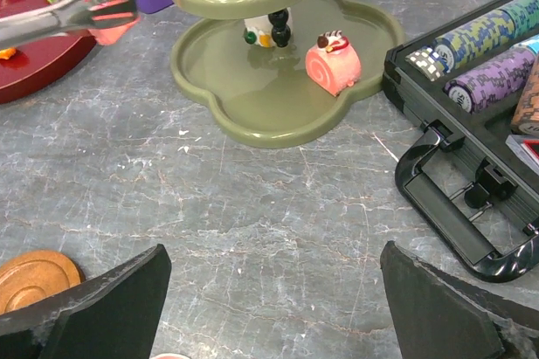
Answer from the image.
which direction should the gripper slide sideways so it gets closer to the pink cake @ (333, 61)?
right
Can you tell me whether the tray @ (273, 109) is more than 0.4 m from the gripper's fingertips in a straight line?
no
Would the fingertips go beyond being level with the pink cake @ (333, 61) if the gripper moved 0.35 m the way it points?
yes
